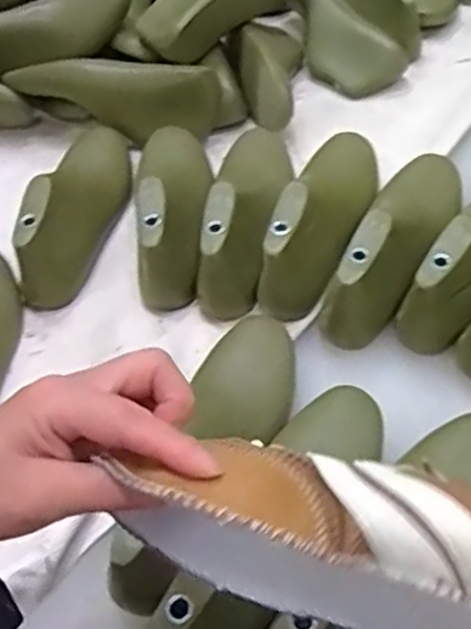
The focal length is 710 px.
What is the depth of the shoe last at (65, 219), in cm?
71.4
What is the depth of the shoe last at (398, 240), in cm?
64.4
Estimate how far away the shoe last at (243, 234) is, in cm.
69.6
